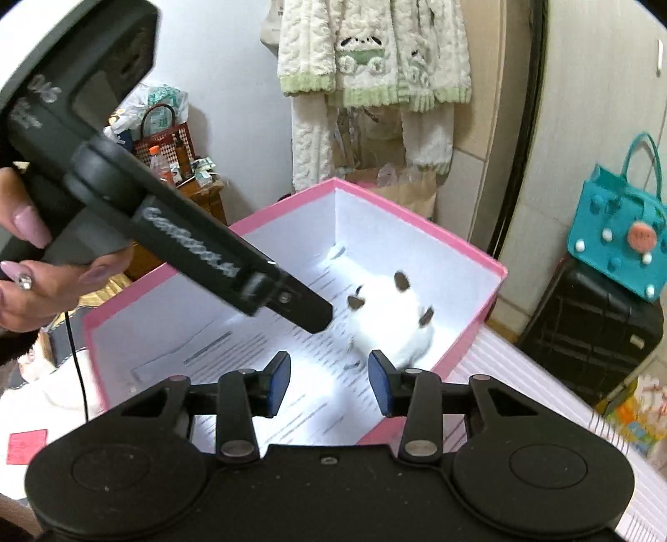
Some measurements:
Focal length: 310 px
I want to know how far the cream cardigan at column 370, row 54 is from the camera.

58.1 centimeters

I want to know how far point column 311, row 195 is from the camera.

30.8 centimeters

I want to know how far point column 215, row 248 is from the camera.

8.6 centimeters

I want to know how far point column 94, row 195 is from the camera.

6.5 centimeters

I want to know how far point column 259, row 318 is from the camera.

31.9 centimeters

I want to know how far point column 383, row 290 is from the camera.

25.3 centimeters

